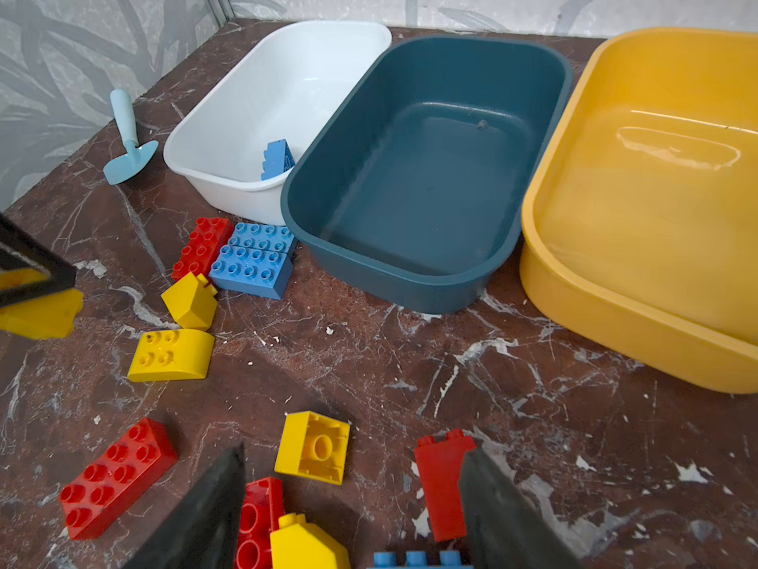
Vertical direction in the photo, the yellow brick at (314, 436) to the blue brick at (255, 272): up.
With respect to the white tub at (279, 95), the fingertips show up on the right side of the frame.
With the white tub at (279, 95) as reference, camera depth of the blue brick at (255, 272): closer.
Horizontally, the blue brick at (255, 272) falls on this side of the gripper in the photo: left
